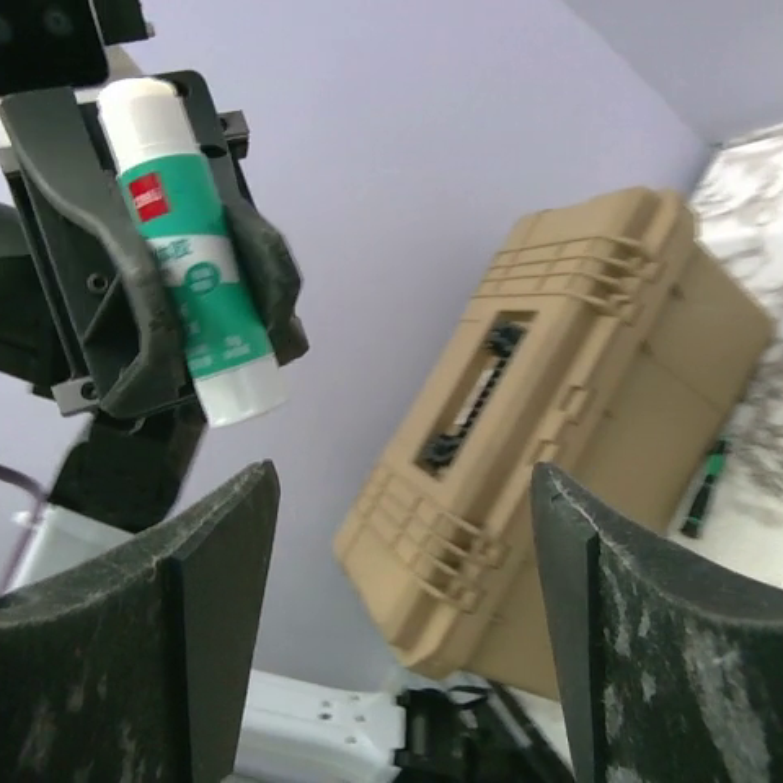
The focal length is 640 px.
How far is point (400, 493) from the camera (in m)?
0.592
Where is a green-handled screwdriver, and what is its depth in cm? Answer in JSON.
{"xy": [718, 455], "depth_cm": 58.4}
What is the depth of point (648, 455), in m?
0.563
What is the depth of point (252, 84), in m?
0.692
